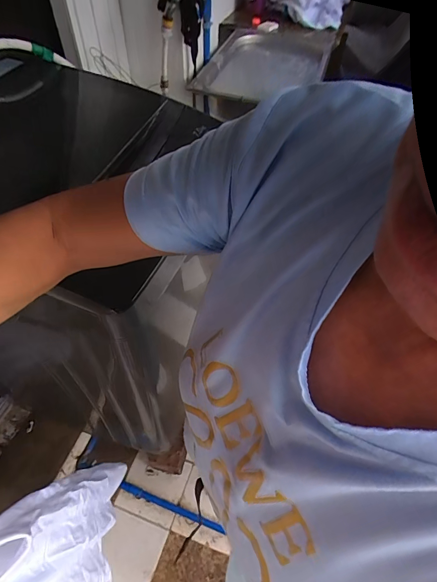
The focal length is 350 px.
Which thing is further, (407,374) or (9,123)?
(9,123)

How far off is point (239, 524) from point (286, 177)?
234 mm

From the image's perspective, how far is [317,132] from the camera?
200mm

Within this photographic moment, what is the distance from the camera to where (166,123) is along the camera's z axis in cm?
67.6

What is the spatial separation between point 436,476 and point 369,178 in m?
0.144

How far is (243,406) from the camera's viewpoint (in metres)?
0.246

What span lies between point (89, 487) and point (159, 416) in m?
0.582

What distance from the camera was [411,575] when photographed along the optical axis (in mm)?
159

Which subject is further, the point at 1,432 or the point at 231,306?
the point at 1,432

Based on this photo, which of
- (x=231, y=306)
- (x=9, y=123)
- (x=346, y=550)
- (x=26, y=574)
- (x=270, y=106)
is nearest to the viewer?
(x=346, y=550)

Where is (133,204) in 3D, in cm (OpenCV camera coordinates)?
(-6.5, -6.6, 26.5)

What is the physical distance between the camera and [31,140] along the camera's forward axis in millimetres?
799

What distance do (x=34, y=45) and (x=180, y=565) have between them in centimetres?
137.2

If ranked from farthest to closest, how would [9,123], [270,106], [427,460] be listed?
[9,123] → [270,106] → [427,460]

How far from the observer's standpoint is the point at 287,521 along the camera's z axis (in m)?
0.209

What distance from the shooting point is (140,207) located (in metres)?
0.261

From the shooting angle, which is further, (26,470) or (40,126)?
(26,470)

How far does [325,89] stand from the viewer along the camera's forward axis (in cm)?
20.8

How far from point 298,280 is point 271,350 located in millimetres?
46

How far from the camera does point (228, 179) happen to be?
0.743ft

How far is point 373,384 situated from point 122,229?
24.7 cm

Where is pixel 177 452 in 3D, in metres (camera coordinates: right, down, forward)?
(-0.134, 0.528, 1.130)

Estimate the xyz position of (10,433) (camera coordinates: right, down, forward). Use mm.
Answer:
(-700, 480, 1165)
